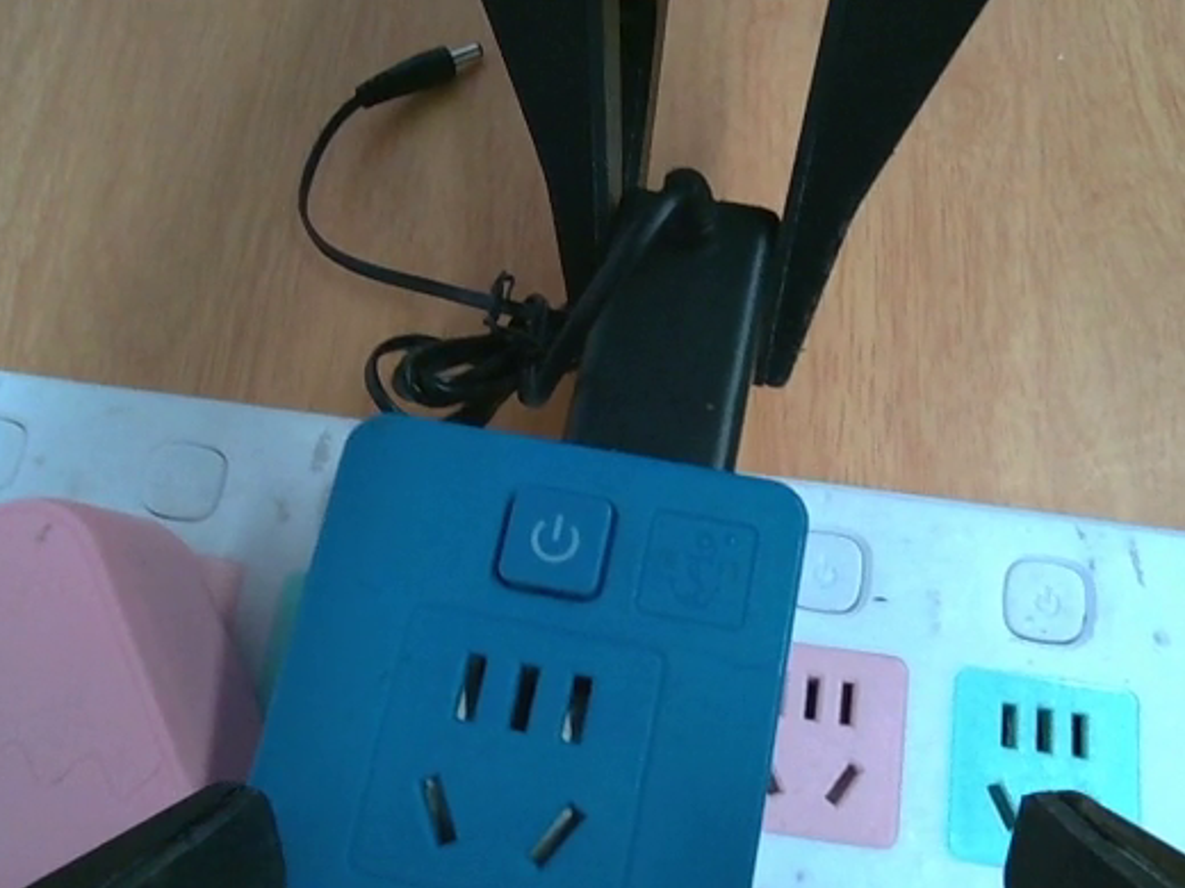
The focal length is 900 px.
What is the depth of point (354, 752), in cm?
10.2
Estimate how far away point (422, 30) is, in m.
0.241
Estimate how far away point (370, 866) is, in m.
0.099
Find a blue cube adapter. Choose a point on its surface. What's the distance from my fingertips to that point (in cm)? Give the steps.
Where the fingertips would meet: pixel (645, 839), depth ~ 9.5 cm
Blue cube adapter: pixel (518, 741), depth ~ 10.2 cm
Ahead = object depth - fingertip depth = 10.2 - 9.5 = 0.7 cm
Right of the fingertips ~ -1.5 cm
Down from the fingertips ~ -0.9 cm
Straight-line distance = sqrt(ahead**2 + right**2 + down**2) = sqrt(0.7**2 + (-1.5)**2 + (-0.9)**2) = 1.9 cm
